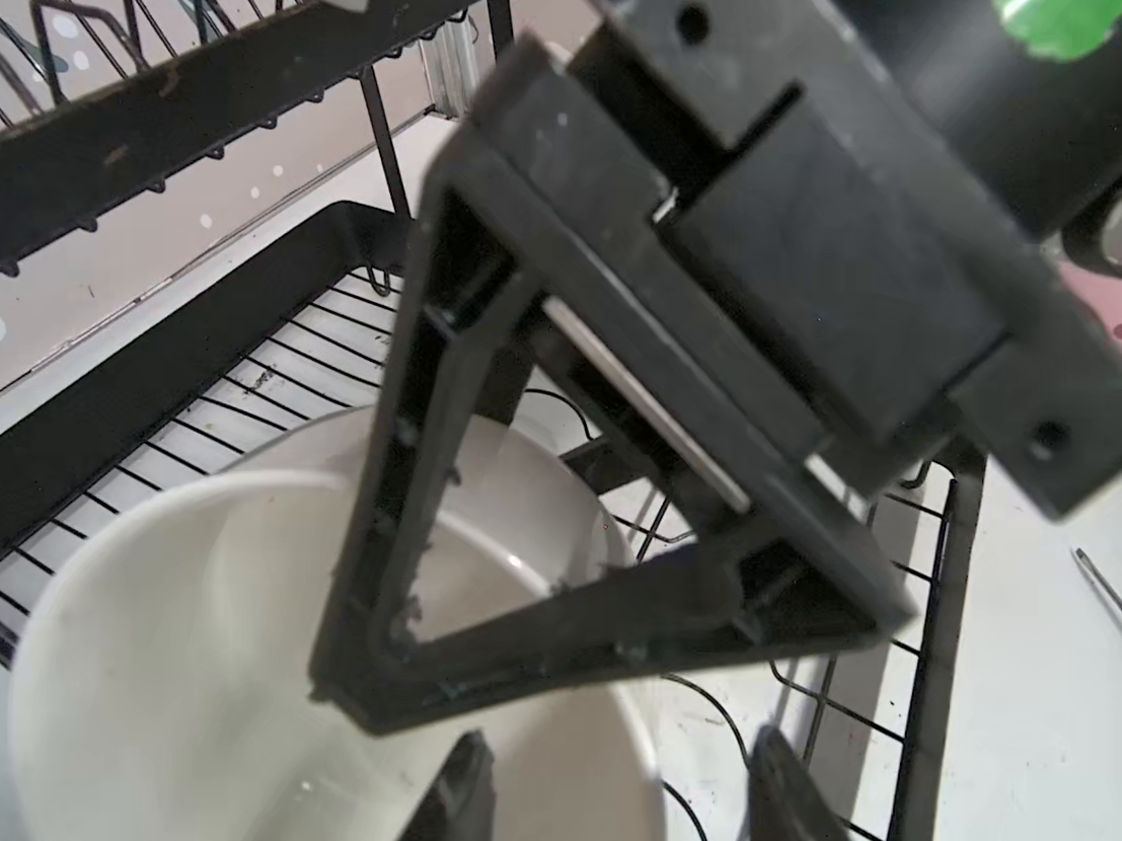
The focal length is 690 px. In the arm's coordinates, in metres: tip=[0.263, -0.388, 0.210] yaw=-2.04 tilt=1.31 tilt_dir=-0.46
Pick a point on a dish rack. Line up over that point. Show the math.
Dish rack: pixel (195, 370)
Spot straight below the gripper: (607, 761)
Error right in the image ≈ -0.247 m
Error up in the image ≈ 0.264 m
Image right, in the arm's axes = (cos(yaw), sin(yaw)) = (cos(-2.04), sin(-2.04)) = (-0.452, -0.892)
Image up, in the arm's axes = (-sin(yaw), cos(yaw)) = (0.892, -0.452)
Move = error right × image right + error up × image up = -0.247 × (-0.452, -0.892) + 0.264 × (0.892, -0.452) = (0.347, 0.101) m
Goal = tip + move = (0.263, -0.388) + (0.347, 0.101) = (0.610, -0.287) m
Distance to move = √(0.347² + 0.101²) = 0.361 m
Already lined up (within 0.02 m)? 0.361 ≥ 0.02, so no
